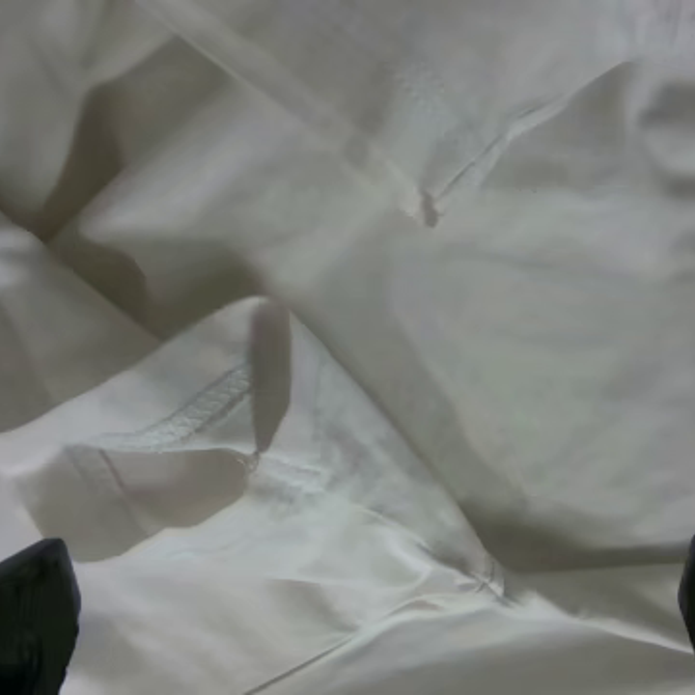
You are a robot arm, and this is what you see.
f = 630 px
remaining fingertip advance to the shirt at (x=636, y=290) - 0.121m
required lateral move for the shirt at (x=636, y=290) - Right
